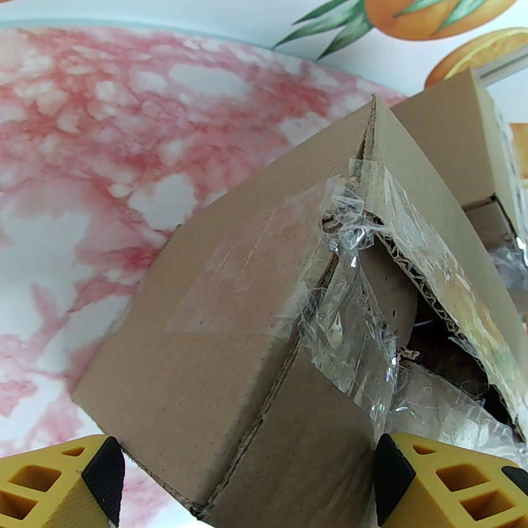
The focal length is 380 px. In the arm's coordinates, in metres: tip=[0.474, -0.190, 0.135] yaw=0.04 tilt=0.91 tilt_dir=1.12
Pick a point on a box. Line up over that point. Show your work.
Box: pixel (244, 379)
Spot straight below the gripper: (225, 444)
Error right in the picture ~ -0.013 m, after correcting for the viewing angle (in raw pixels, the point is right of the landing spot)
Error up in the picture ~ 0.018 m
Picture right, in the arm's axes = (cos(yaw), sin(yaw)) = (cos(0.04), sin(0.04)) = (0.999, 0.040)
Picture up, in the arm's axes = (-sin(yaw), cos(yaw)) = (-0.040, 0.999)
Move = error right * picture right + error up * picture up = -0.013 * (0.999, 0.040) + 0.018 * (-0.040, 0.999) = (-0.014, 0.017) m
Goal = tip + move = (0.474, -0.190) + (-0.014, 0.017) = (0.460, -0.173) m
Distance to move = sqrt((-0.014)**2 + 0.017**2) = 0.022 m
Lined up before the move (within 0.02 m)? 0.022 >= 0.02, so no
